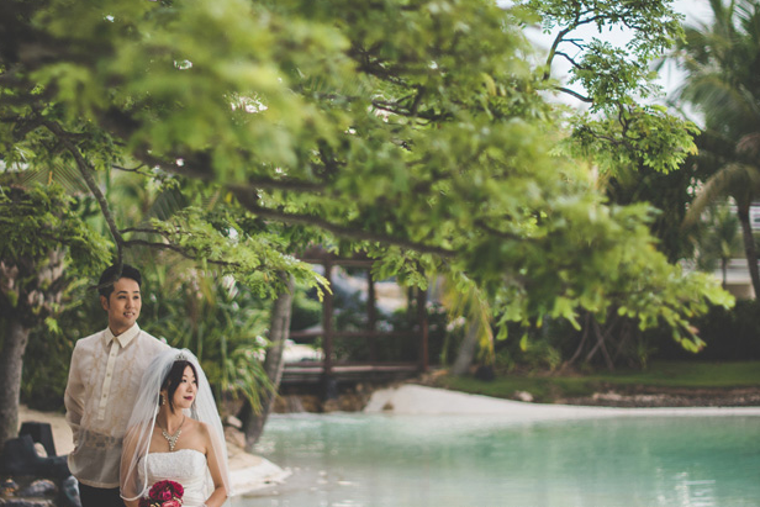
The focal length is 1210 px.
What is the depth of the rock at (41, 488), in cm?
1151.6
